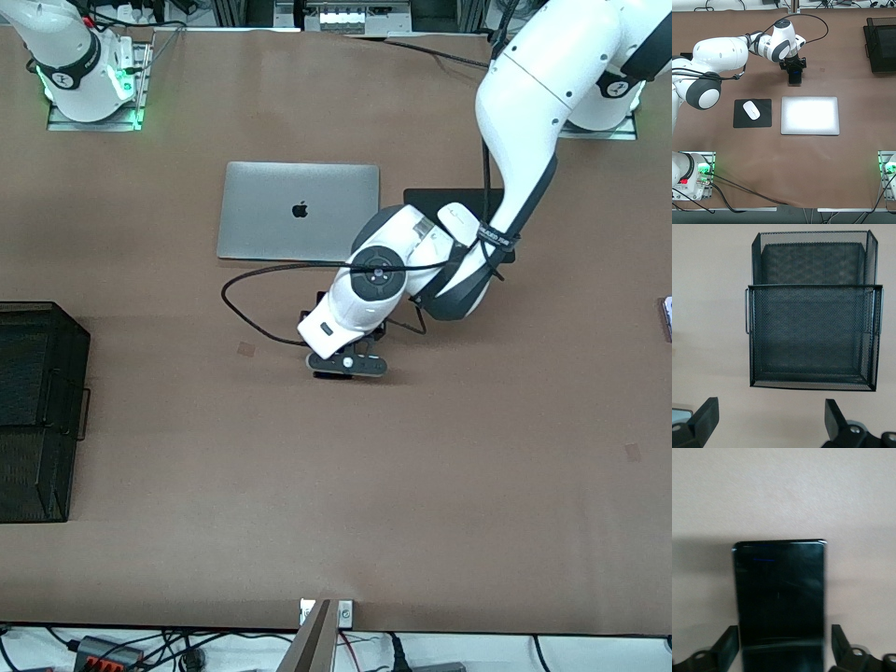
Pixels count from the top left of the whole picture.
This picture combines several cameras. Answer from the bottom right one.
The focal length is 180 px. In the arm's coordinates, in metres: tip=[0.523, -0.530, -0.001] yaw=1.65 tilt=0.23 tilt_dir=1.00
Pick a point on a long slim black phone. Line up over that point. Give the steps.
Long slim black phone: pixel (779, 597)
Spot straight below the gripper: (785, 630)
Gap right in the picture ~ -0.006 m
Gap up in the picture ~ 0.040 m
Picture right, in the arm's axes = (cos(yaw), sin(yaw)) = (cos(1.65), sin(1.65)) = (-0.079, 0.997)
Picture up, in the arm's axes = (-sin(yaw), cos(yaw)) = (-0.997, -0.079)
Move = gap right * picture right + gap up * picture up = -0.006 * (-0.079, 0.997) + 0.040 * (-0.997, -0.079) = (-0.039, -0.009) m
Target = tip + move = (0.523, -0.530) + (-0.039, -0.009) = (0.484, -0.539) m
Distance to move = sqrt((-0.039)**2 + (-0.009)**2) = 0.040 m
Lined up already (within 0.02 m)? 0.040 >= 0.02, so no
